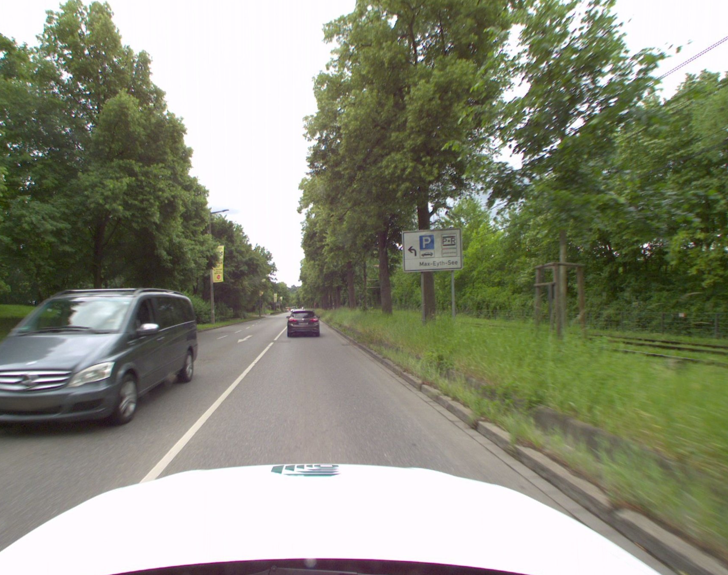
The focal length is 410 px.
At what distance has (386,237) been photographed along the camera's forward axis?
2415cm

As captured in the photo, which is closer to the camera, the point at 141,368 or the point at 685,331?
the point at 141,368

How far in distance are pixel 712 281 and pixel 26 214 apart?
103ft

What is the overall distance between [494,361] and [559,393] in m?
1.46

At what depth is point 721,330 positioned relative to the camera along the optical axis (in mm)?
21662

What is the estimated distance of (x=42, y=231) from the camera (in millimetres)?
14649

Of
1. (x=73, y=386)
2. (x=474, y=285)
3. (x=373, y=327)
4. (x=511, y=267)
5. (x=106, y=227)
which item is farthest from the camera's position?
(x=474, y=285)

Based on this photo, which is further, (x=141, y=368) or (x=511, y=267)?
(x=511, y=267)

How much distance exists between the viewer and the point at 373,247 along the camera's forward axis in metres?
26.5

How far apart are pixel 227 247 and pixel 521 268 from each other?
1178 inches

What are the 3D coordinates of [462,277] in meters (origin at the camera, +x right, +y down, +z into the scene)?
(12.00, -1.09, 55.62)

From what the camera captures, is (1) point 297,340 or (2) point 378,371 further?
(1) point 297,340

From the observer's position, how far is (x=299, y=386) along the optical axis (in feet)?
25.7

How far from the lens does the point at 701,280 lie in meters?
23.7

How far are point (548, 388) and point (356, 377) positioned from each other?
4531 millimetres

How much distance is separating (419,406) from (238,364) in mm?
6266

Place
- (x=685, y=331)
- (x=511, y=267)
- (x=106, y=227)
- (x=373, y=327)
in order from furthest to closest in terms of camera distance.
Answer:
(x=511, y=267) → (x=685, y=331) → (x=106, y=227) → (x=373, y=327)

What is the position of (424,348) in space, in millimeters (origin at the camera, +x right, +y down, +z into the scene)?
(1221, 1313, 9152)

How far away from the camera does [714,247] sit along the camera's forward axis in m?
21.5

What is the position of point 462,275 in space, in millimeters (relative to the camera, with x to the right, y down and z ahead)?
(10580, -1215, 49301)

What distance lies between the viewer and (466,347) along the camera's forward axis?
25.0 ft

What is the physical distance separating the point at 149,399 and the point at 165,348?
1007 millimetres

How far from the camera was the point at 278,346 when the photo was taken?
16347 mm
